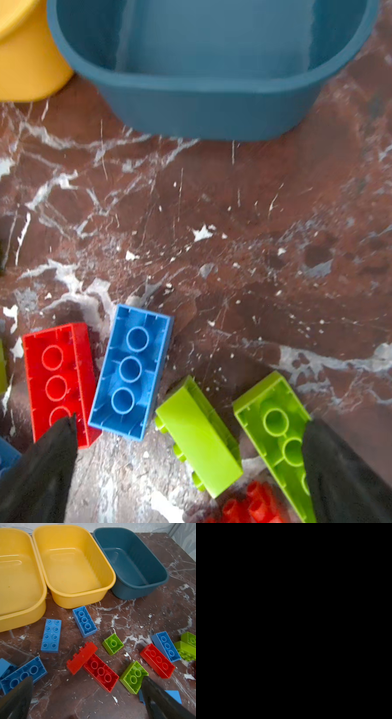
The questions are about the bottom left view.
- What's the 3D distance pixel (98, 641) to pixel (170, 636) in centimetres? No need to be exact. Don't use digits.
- Twenty-one centimetres.
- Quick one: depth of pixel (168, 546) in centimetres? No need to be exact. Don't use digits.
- Fifty-six centimetres.
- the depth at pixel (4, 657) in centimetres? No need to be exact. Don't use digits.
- Nineteen centimetres.
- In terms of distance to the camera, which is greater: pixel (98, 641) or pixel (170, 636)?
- Pixel (170, 636).
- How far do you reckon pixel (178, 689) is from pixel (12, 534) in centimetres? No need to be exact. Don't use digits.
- Fifty-two centimetres.
